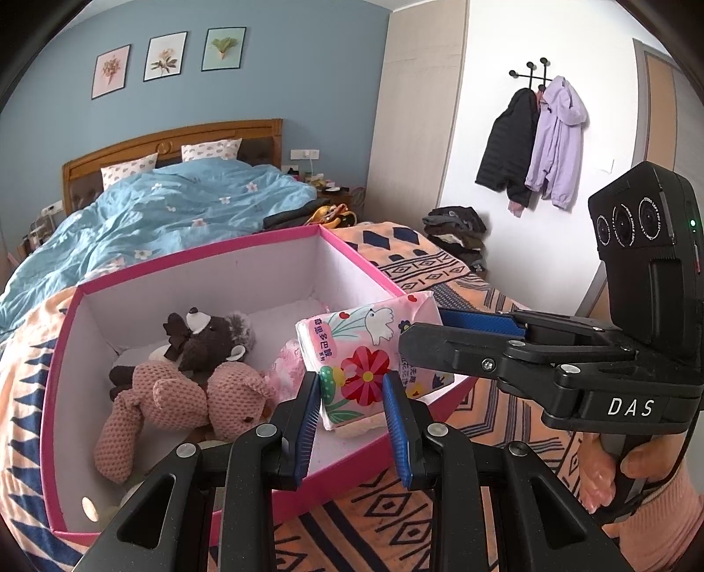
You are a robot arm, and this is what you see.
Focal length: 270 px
How far is the tissue pack from me, looking through this camera in mm? Not visible? Then just say "null". Approximately 124 mm.
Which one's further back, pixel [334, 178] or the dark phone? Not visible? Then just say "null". null
Which object lies further away from the lens, the orange patterned blanket at [441, 263] or pixel [361, 96]? Not visible? Then just say "null". That would be pixel [361, 96].
Find the pink-rimmed box and give the pixel. Not visible? Then just say "null". [282, 245]
What's the camera depth reading for pixel [246, 144] in mm? Looks like 1535 mm.
Using depth, how far is the pink knitted plush at [176, 400] from pixel [531, 159] in mm? Not visible? Then just say "null". approx 1490 mm
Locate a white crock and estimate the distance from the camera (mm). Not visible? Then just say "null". null
